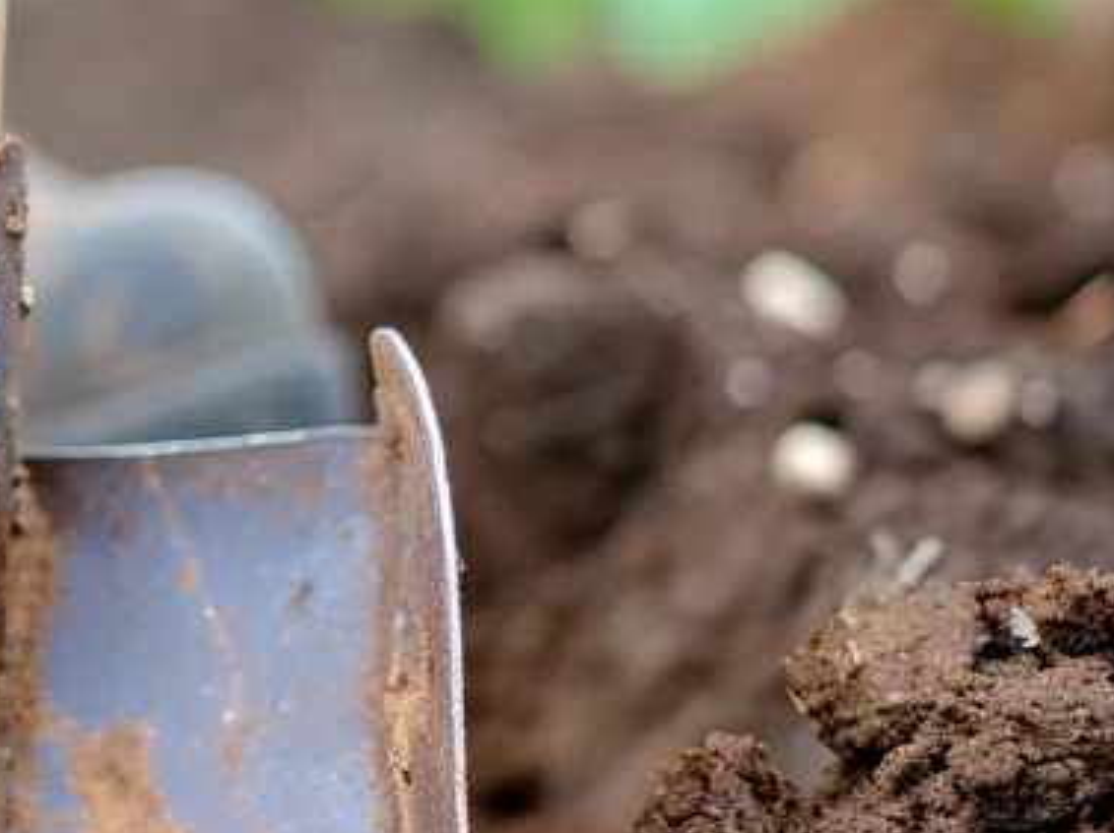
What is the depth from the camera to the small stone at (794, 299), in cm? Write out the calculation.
Edges: (744, 269), (844, 319)
Physical size parallel to the image plane ≈ 2.3 cm
Size in the image = √((844 - 744)² + (319 - 269)²) = 112 px
Focal length ≈ 8350 px
Distance from the camera = focal length × physical size / size in the image = 8350 × 2.3 / 112 = 171.5 cm
